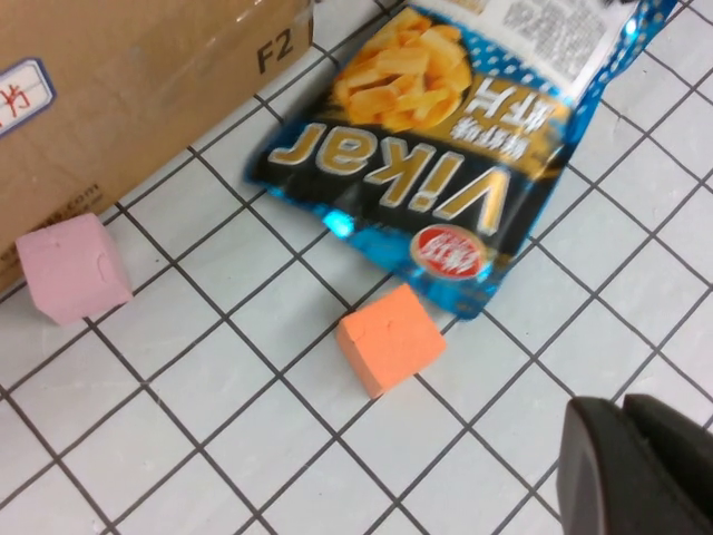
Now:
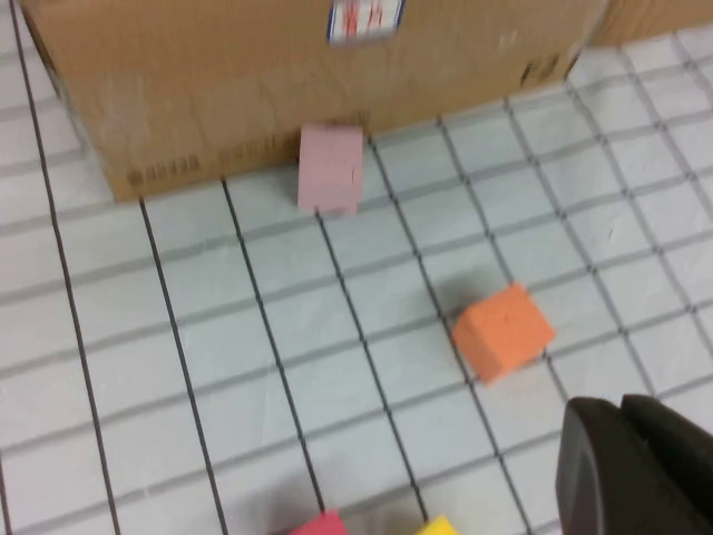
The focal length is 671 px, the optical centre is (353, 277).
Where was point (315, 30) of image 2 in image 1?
out of view
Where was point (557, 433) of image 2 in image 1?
[447, 450]
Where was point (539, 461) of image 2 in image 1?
[441, 492]
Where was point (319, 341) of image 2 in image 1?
[147, 472]
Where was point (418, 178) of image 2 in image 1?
[191, 225]
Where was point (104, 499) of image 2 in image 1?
out of view
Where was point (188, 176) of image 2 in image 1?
out of view
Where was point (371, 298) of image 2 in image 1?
[189, 391]
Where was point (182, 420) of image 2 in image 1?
out of view
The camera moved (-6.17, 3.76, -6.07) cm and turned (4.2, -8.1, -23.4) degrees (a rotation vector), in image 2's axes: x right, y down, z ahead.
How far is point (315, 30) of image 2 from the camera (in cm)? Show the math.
In image 1: out of view, so can't triangulate
Depth by eye ≈ 31.6 cm
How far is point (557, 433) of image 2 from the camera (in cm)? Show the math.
In image 1: (447, 450)
Lens distortion: small
With the camera's turn undone = (447, 450) rotated by (-4.2, 8.1, 23.4) degrees = (456, 551)
Disparity in y = 551 - 433 = 118 px
Pixels from centre = 551 - 277 = 274 px
Depth = (focal length × move down - pixels from centre × move ahead) / disparity = (671 × 3.76 - 274 × (-6.07)) / 118 = (2522.96 - (-1663.18)) / 118 = 4186.14 / 118 = 35.5 cm
